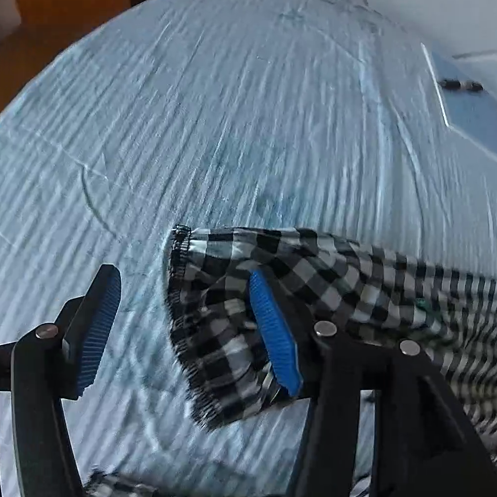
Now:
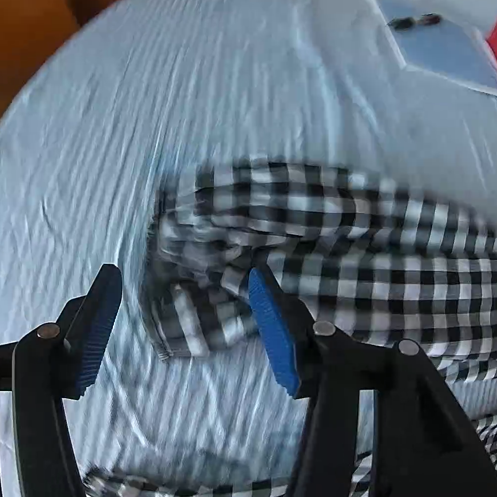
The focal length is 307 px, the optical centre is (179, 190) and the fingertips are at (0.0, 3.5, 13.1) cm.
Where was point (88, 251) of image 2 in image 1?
[130, 234]
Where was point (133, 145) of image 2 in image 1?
[196, 131]
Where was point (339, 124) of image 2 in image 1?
[389, 164]
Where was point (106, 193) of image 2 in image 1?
[160, 175]
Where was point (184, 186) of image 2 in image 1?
[248, 187]
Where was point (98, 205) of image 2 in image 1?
[149, 186]
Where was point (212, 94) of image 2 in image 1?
[281, 101]
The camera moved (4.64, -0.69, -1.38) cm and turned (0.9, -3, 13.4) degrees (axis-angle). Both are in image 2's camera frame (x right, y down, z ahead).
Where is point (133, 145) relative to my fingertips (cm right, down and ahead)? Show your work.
In image 1: (196, 131)
Lens distortion: small
With the camera's turn undone = (196, 131) rotated by (-0.9, 3, -13.4) degrees = (198, 132)
Shift in x = 198 - 133 = 65 px
Pixels from centre = 198 - 179 = 19 px
Depth = (focal length * move right - pixels from centre * move ahead) / shift = (307 * 4.64 - 19 * (-1.38)) / 65 = (1424.48 - (-26.22)) / 65 = 1450.7 / 65 = 22.3 cm
Right of the camera = (x - centre x) * depth / focal length = (133 - 179) * 22.3 / 307 = -3.3 cm
Down from the camera = (y - centre y) * depth / focal length = (145 - 190) * 22.3 / 307 = -3.3 cm
From the fingertips = (right, down, depth) - fingertips = (-3.3, -3.3, 22.3) - (0.0, 3.5, 13.1) = (-3.3, -6.8, 9.2) cm
Is that point where the fingertips would close? no
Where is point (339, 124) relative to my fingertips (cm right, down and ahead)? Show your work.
In image 1: (389, 164)
Lens distortion: too large to triangulate
Estimated depth: about 20.6 cm
Right of the camera: about 12.1 cm
Down from the camera: about -5.0 cm
From the fingertips = (right, down, depth) - fingertips = (12.1, -5.0, 20.6) - (0.0, 3.5, 13.1) = (12.1, -8.5, 7.5) cm
Is that point where the fingertips would close? no
